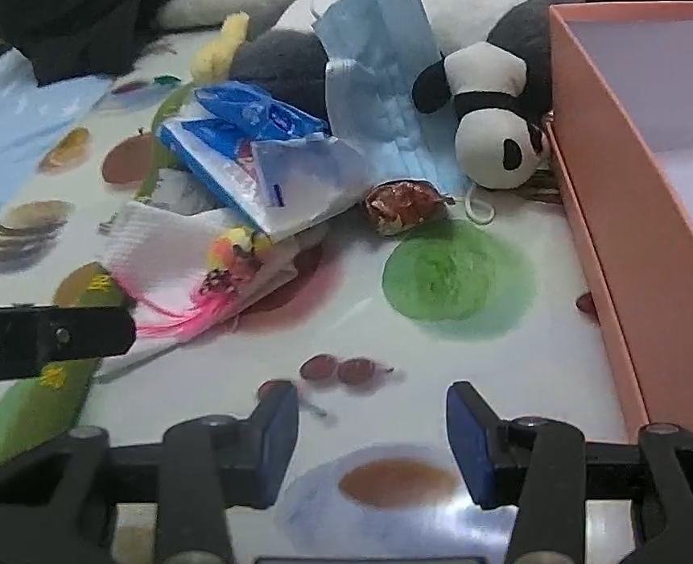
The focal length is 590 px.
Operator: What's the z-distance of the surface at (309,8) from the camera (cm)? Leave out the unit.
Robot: 44.5
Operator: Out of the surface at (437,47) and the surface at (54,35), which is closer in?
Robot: surface at (437,47)
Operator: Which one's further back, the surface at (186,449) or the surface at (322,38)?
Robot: surface at (322,38)
